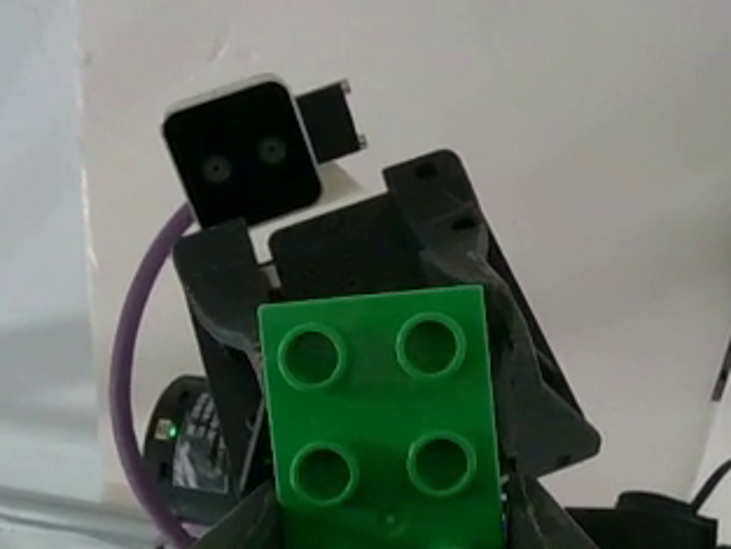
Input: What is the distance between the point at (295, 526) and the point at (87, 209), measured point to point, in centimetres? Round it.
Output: 70 cm
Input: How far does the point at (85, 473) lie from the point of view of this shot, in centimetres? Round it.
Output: 95 cm
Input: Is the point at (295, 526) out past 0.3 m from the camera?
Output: No
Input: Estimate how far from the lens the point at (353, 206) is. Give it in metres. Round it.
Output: 0.28 m
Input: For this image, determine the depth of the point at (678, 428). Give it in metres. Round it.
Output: 0.78 m
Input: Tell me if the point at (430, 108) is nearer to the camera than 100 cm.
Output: Yes
